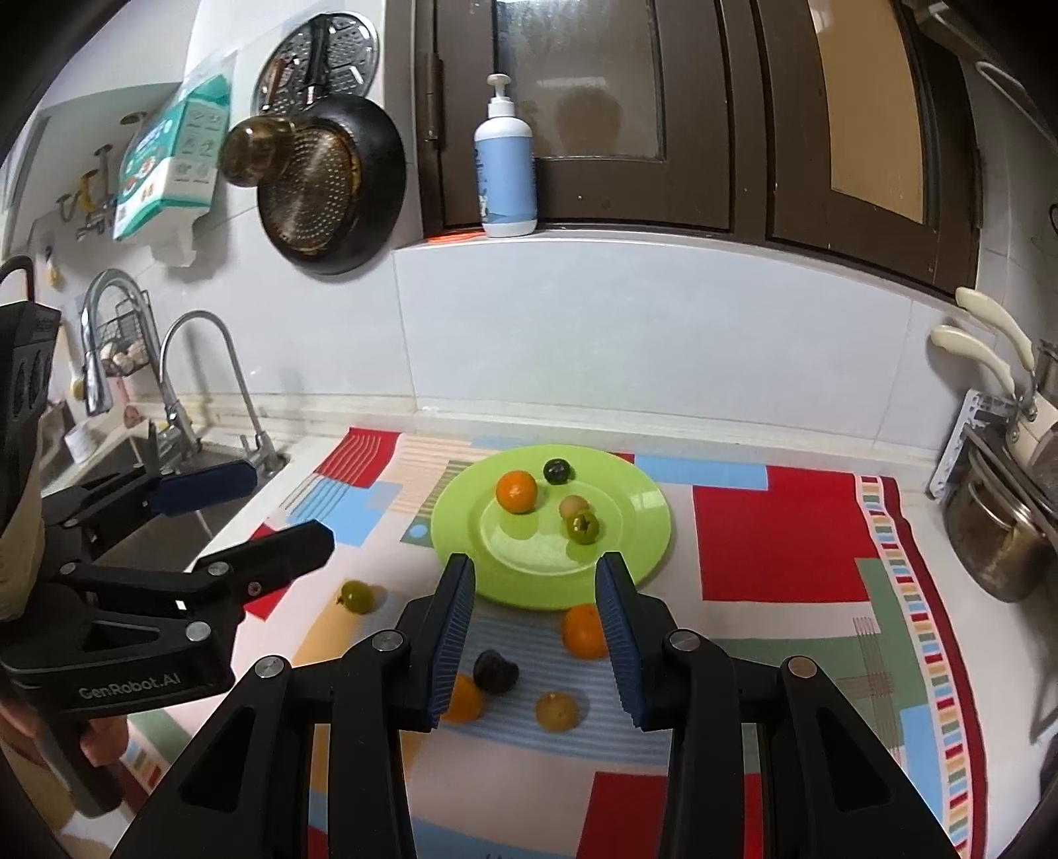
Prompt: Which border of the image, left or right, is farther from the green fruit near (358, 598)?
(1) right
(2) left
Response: (1)

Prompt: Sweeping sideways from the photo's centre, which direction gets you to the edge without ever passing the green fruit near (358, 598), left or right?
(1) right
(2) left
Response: (1)

